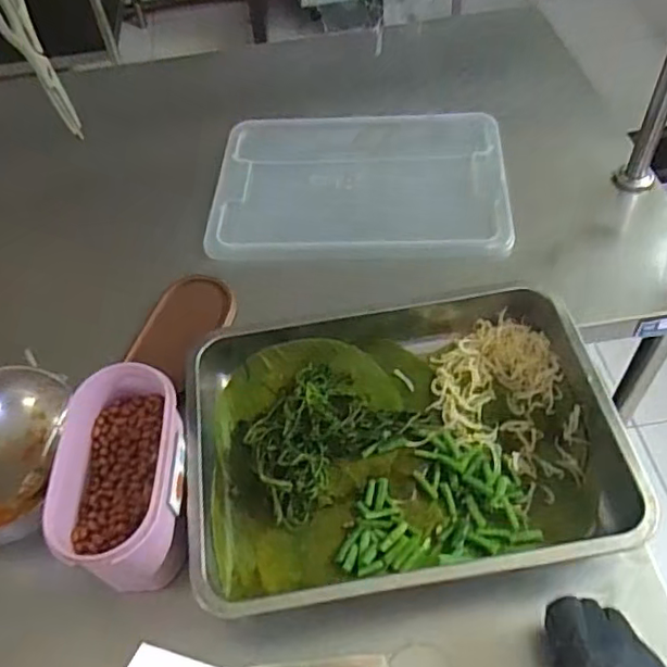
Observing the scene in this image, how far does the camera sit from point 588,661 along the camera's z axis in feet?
1.549

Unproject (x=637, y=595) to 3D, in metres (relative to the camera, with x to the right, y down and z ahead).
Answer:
(0.257, 0.222, 0.558)

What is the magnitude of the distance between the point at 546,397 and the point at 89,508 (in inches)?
17.75

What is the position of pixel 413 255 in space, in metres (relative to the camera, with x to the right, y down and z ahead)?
(0.098, -0.095, 0.810)

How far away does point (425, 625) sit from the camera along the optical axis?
55.8 cm

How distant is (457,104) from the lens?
1.041m

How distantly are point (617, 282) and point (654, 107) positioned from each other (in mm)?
214

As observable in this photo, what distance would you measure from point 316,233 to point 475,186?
0.219 m

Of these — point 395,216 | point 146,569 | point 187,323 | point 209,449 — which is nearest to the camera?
point 146,569

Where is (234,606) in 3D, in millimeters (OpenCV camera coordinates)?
(-80, 221, 534)

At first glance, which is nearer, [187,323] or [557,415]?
[557,415]

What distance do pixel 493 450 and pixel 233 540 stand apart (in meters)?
0.264

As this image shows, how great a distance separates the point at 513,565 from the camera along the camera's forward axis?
54.9 centimetres

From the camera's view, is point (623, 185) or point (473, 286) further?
point (623, 185)

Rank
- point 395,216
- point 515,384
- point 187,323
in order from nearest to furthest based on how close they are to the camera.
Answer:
point 515,384, point 187,323, point 395,216

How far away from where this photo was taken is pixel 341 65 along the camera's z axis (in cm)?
110.2

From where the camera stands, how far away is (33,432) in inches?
27.20

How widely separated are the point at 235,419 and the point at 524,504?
0.988ft

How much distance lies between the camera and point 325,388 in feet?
2.289

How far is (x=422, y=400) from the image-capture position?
0.691 metres

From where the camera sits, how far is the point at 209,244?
852 millimetres

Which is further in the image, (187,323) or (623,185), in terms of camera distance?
(623,185)

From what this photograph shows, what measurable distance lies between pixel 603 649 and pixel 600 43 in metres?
1.902
